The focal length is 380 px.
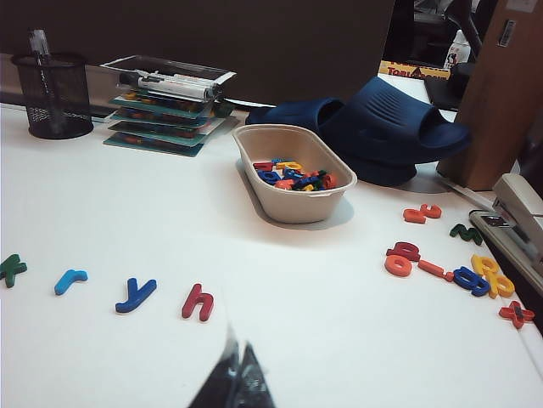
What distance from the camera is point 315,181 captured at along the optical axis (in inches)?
17.53

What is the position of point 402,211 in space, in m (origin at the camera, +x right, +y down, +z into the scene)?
(0.151, 0.010, 0.464)

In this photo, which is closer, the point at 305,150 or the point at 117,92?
the point at 305,150

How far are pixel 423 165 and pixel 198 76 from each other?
0.377 m

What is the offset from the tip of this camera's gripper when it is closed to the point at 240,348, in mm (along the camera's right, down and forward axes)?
(-16, 64, 173)

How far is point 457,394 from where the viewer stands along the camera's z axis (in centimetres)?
25.7

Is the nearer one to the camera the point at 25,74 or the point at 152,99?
the point at 25,74

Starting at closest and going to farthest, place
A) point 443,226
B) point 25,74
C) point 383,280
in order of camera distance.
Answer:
point 383,280 < point 443,226 < point 25,74

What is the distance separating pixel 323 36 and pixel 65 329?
0.559 m

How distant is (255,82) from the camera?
0.684 meters

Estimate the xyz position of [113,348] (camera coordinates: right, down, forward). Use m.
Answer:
(-0.110, 0.097, 0.261)

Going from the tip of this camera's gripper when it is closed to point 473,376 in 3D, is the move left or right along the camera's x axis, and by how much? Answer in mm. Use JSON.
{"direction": "right", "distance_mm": 147}

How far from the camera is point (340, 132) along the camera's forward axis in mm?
509

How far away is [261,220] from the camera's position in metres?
0.413

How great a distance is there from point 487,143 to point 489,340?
0.288 m

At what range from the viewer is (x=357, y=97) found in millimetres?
495

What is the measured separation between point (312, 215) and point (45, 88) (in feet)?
1.283

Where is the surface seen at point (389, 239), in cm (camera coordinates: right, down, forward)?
(12.0, 3.9, 40.8)

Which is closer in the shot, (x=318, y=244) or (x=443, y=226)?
(x=318, y=244)

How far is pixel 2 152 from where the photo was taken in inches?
19.01

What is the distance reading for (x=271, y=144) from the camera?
1.756 feet

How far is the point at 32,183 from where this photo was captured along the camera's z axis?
16.87 inches

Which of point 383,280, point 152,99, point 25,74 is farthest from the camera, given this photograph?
point 152,99

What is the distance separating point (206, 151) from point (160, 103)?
10.2 centimetres

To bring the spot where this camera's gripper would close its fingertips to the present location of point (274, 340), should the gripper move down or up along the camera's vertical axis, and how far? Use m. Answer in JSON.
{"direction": "down", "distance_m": 0.062}

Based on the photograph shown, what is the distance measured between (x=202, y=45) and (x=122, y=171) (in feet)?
0.993

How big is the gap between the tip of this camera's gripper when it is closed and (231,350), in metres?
0.186
